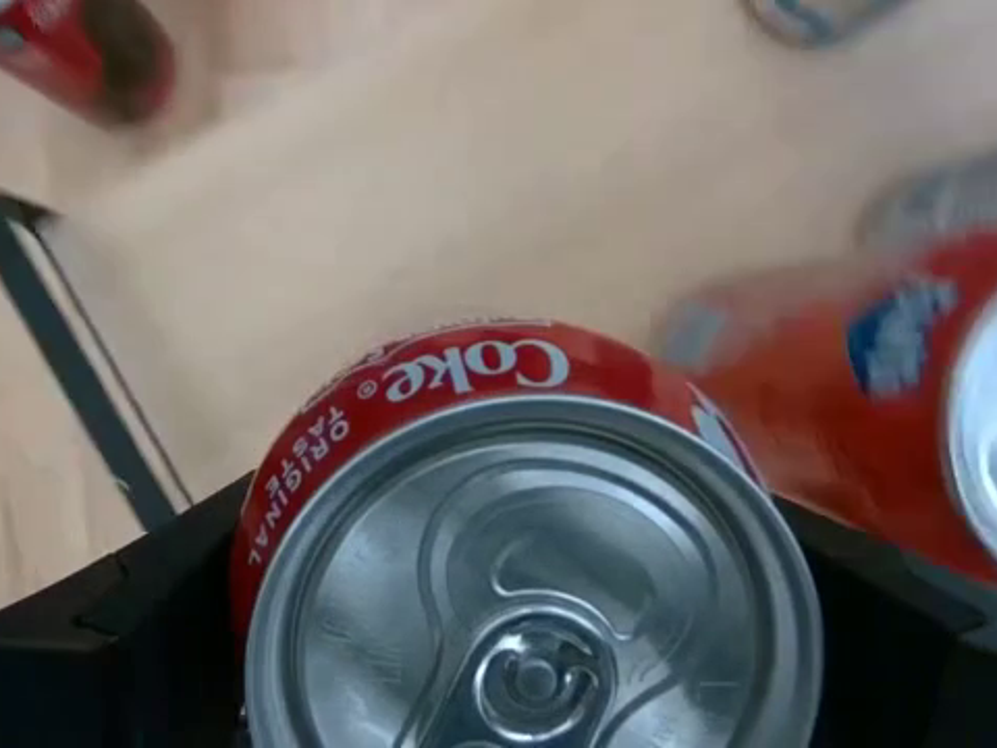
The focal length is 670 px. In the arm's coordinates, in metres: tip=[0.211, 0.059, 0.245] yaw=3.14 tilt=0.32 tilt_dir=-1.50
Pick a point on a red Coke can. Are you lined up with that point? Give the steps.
Red Coke can: at (528, 562)
Where the gripper would land: (493, 492)
Gap right in the picture ~ 0.001 m
Gap up in the picture ~ 0.001 m
Picture right, in the arm's axes = (cos(yaw), sin(yaw)) = (cos(3.14), sin(3.14)) = (-1.000, 0.002)
Picture up, in the arm's axes = (-sin(yaw), cos(yaw)) = (-0.002, -1.000)
Move = gap right * picture right + gap up * picture up = 0.001 * (-1.000, 0.002) + 0.001 * (-0.002, -1.000) = (-0.001, -0.001) m
New position = tip + move = (0.211, 0.059) + (-0.001, -0.001) = (0.210, 0.058) m
Distance to move = sqrt((-0.001)**2 + (-0.001)**2) = 0.001 m
Lined up (within 0.02 m)? 0.001 < 0.02, so yes
